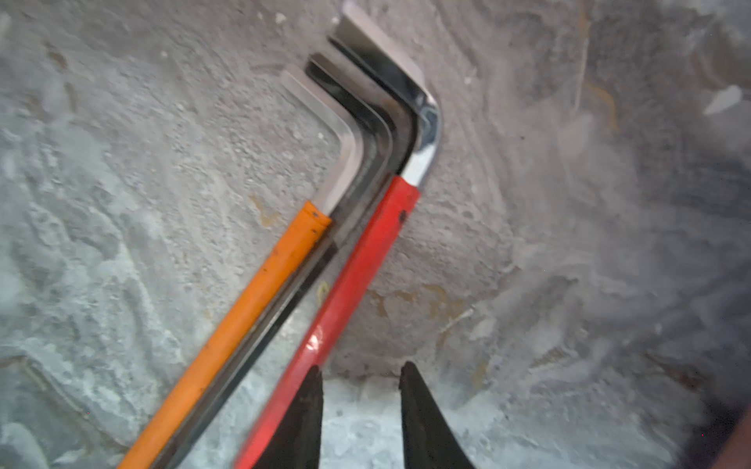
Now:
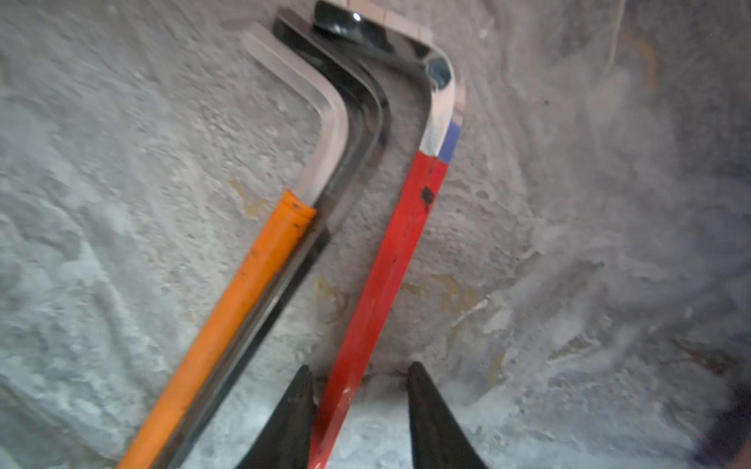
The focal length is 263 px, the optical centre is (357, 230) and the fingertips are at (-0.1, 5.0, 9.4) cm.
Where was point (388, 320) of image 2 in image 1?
[382, 324]
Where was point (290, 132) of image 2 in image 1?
[303, 156]
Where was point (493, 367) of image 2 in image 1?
[479, 373]
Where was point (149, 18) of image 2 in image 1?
[193, 62]
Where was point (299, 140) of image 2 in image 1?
[311, 163]
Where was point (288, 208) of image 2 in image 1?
[308, 215]
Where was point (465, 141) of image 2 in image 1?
[452, 168]
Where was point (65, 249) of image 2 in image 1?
[104, 250]
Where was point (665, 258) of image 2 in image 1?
[634, 276]
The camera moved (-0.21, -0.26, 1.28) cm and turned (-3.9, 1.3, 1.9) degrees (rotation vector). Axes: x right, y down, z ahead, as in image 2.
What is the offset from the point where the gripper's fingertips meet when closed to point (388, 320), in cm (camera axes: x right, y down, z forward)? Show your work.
Same point in image 1: (382, 324)
Lens distortion: small
With the camera's turn undone = (382, 324) rotated by (3.9, -1.3, -1.9) degrees = (378, 303)
Shift in y = 303 - 320 = -17 px
Pixels from centre = 303 - 230 = 73 px
Depth = (focal length * move down - pixels from centre * move ahead) / shift = (263 * (-0.26) - 73 * 1.28) / (-17) = (-68.38 - 93.44) / (-17) = -161.82 / (-17) = 9.5 cm
Right of the camera ≈ 1.1 cm
Down from the camera ≈ 3.1 cm
Offset = (right, down, depth) - fingertips = (1.1, 3.1, 9.5) - (-0.1, 5.0, 9.4) = (1.2, -1.9, 0.1) cm
Would the fingertips close on that exact spot? maybe
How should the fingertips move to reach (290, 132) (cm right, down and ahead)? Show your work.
Same point in image 1: (303, 156)
Lens distortion: small
With the camera's turn undone = (303, 156) rotated by (3.9, -1.3, -1.9) degrees = (293, 138)
Shift in y = 138 - 132 = 6 px, too small to triangulate
Depth ≈ 8.5 cm
Right of the camera ≈ -2.2 cm
Down from the camera ≈ -3.0 cm
Offset = (right, down, depth) - fingertips = (-2.2, -3.0, 8.5) - (-0.1, 5.0, 9.4) = (-2.1, -8.0, -0.9) cm
Would the fingertips close on that exact spot? no
